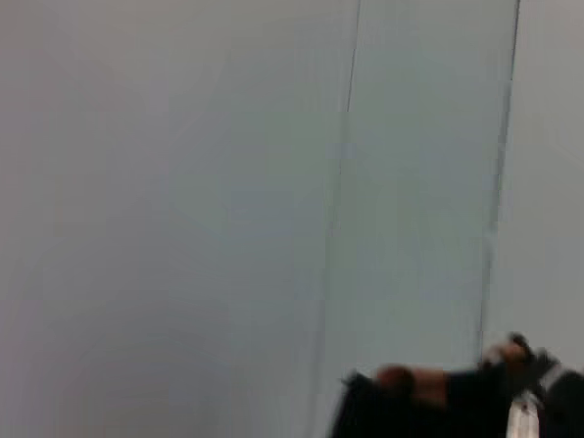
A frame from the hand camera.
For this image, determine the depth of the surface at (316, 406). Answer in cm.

74.7 centimetres

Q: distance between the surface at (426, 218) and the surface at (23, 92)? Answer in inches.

21.1 inches

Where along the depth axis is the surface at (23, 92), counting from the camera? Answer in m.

0.543 metres

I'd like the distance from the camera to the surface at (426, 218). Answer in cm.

83.9 centimetres

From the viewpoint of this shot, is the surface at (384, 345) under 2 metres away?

yes

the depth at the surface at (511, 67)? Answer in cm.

91.6 centimetres

